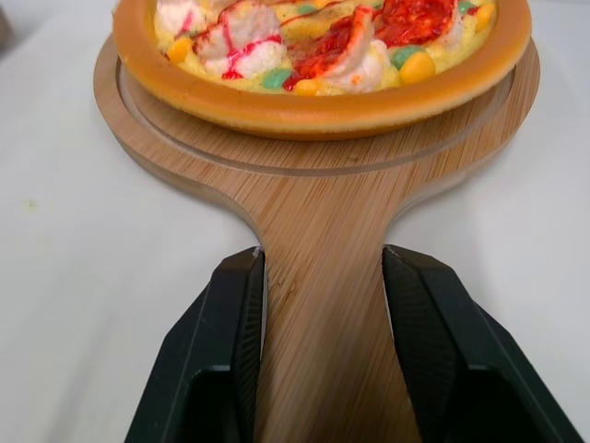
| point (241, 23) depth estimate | 119 millimetres |
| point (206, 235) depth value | 121 millimetres |
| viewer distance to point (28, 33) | 198 millimetres |
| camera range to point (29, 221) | 123 millimetres |
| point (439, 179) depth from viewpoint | 114 millimetres |
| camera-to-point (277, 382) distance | 83 millimetres |
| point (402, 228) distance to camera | 118 millimetres |
